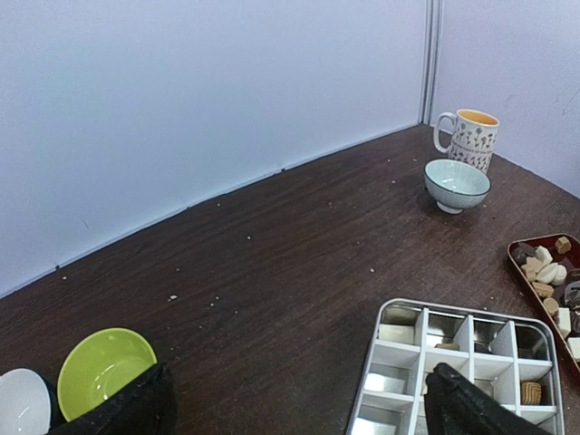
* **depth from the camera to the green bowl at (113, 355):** 26 centimeters
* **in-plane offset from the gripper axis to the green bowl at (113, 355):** left 19 centimeters, down 14 centimeters
